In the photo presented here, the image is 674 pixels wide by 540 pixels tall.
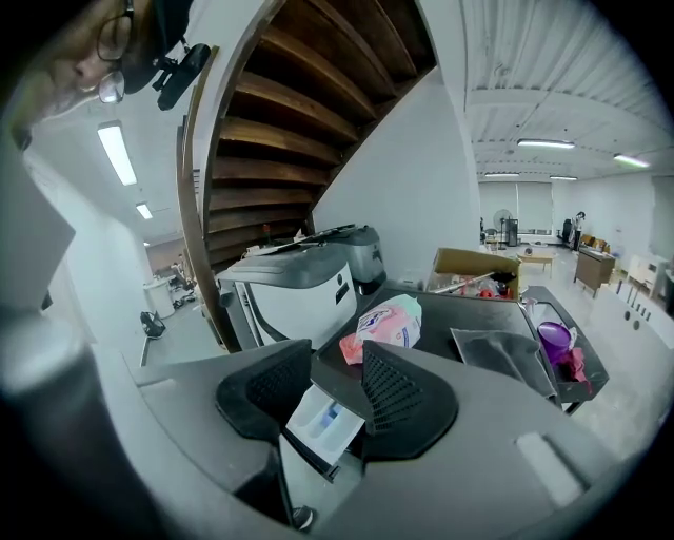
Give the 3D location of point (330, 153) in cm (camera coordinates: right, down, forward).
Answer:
(-6.4, -103.6, 130.2)

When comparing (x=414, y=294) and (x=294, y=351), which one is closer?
(x=294, y=351)

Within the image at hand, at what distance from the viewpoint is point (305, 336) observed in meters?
0.596

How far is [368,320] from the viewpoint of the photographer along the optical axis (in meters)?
0.400

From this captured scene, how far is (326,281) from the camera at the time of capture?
2.098 ft

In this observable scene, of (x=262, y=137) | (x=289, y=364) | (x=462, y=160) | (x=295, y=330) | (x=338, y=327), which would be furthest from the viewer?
(x=462, y=160)

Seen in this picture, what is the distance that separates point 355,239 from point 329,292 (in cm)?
61.1

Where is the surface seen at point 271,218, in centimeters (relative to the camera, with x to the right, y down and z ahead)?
(-71.6, -49.9, 161.7)

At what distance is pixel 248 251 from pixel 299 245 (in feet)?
1.289

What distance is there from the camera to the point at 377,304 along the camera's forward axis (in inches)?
23.86

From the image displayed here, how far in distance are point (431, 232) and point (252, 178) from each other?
1.542 metres

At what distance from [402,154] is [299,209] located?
51.41 inches

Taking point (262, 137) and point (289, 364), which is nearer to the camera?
point (289, 364)

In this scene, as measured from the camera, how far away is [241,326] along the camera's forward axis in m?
0.725

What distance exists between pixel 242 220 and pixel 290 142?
2.765 ft

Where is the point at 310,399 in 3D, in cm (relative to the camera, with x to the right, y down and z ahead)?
(-6.8, 33.9, 32.7)

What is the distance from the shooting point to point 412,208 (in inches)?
51.28

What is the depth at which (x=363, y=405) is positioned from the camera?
24.7cm

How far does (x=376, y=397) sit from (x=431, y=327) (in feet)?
1.429

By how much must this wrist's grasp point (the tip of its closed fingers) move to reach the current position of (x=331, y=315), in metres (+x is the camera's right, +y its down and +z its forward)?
(-0.018, 0.164, 0.549)

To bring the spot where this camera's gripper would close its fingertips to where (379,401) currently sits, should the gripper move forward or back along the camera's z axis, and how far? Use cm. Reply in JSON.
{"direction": "back", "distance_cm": 2.7}

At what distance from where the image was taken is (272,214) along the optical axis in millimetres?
1617

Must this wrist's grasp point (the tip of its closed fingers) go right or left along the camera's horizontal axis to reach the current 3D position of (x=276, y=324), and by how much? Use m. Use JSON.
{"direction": "left", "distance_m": 0.239}

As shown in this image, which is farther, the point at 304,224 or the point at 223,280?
the point at 304,224

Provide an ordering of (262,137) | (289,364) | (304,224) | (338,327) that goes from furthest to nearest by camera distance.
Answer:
(304,224), (262,137), (338,327), (289,364)

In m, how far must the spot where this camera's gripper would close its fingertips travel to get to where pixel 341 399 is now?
0.274

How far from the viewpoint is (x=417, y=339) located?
0.379 meters
